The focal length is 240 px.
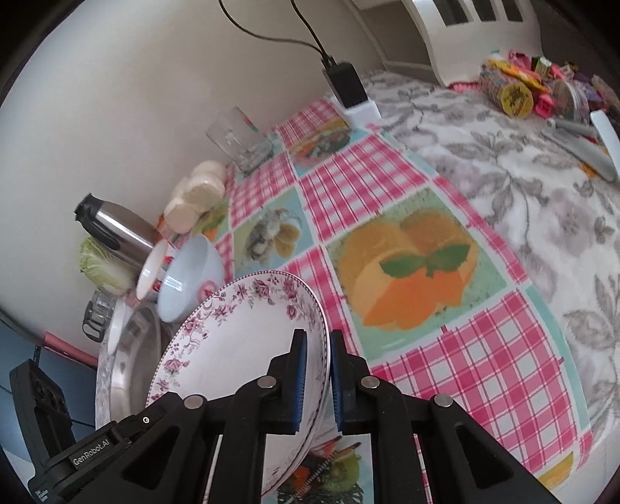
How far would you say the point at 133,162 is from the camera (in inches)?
18.44

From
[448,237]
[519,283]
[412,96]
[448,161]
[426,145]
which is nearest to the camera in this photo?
[519,283]

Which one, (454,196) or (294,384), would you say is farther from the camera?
(454,196)

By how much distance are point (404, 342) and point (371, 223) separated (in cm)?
11.0

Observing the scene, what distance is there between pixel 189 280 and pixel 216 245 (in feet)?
0.26

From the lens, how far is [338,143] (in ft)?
0.98

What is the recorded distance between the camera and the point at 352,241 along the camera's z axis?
21.1 centimetres

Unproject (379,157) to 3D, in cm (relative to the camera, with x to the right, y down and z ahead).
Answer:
(7.5, -13.3, 24.4)

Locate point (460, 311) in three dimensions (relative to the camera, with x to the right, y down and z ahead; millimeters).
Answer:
(97, 25, 136)

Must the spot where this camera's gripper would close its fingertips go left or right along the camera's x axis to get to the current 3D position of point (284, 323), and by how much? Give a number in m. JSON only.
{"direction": "left", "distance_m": 0.022}

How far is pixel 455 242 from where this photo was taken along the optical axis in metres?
0.16

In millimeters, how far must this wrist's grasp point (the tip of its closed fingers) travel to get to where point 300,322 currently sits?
26

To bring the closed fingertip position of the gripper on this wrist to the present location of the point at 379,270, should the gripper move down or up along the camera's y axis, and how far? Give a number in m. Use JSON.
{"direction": "up", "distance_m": 0.039}

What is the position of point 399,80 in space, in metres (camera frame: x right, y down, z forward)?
(0.160, -0.363, 0.319)

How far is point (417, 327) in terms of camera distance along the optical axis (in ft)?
0.49

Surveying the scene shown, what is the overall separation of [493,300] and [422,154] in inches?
6.69

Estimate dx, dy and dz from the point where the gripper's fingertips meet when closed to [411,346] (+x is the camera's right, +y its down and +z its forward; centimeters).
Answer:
(6.4, 1.2, 1.6)

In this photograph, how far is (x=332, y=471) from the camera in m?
0.13

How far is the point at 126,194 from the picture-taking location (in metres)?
0.53

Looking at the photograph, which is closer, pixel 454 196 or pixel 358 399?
pixel 358 399

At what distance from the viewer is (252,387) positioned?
0.240 ft

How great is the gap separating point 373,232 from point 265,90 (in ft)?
1.64

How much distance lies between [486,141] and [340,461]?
1.052ft

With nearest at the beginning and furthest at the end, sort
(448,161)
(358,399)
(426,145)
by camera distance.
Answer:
(358,399) < (448,161) < (426,145)

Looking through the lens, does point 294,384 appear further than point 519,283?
No

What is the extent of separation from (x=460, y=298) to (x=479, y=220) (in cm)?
6.8

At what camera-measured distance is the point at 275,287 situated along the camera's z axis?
173 mm
